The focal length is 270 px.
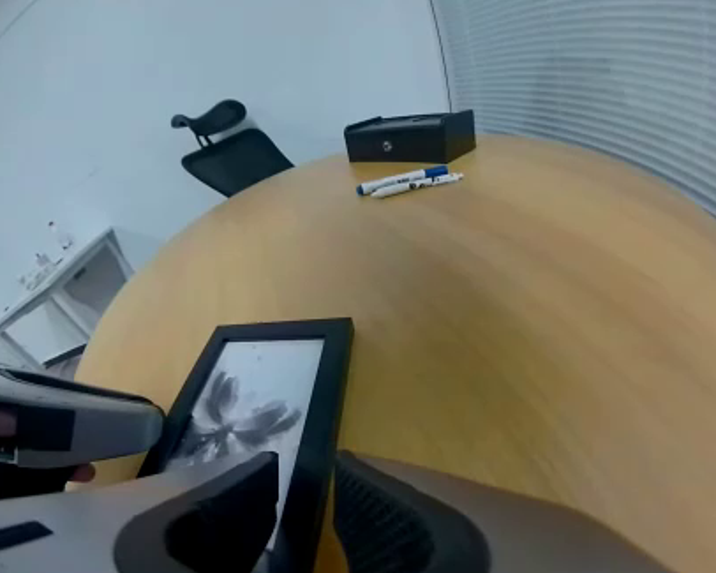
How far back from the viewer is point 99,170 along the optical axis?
1.040 meters

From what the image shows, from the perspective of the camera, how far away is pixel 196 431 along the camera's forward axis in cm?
12.7

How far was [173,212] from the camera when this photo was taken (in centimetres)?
131.7

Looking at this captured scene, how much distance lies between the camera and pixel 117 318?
0.290 m

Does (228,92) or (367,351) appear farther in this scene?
(228,92)

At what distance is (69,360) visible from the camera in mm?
1462

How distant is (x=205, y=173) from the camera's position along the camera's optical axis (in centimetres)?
90.4

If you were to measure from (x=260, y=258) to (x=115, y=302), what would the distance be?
0.968ft

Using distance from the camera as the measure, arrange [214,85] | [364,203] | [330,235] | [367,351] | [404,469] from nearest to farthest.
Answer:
[404,469] → [367,351] → [330,235] → [364,203] → [214,85]

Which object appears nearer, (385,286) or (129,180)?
(385,286)

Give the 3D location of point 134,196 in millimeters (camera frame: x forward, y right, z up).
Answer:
(1191, -1252, 568)

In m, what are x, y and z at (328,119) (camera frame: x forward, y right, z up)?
(1.249, -0.117, 0.844)

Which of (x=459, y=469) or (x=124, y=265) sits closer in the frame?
(x=459, y=469)

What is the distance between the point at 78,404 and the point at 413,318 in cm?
19.9

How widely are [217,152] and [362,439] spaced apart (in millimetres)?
1265

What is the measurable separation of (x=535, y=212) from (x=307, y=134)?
4.202 ft

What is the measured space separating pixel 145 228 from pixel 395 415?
1.801 metres

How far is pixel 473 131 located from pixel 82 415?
28.64 inches

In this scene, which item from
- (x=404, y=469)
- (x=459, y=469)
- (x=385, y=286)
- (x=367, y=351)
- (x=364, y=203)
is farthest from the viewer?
(x=364, y=203)

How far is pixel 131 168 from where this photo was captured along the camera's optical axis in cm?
111.2

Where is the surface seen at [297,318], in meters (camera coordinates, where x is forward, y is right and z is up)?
(0.213, -0.049, -0.026)

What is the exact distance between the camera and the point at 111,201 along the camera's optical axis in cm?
115.1

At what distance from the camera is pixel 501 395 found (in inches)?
5.31
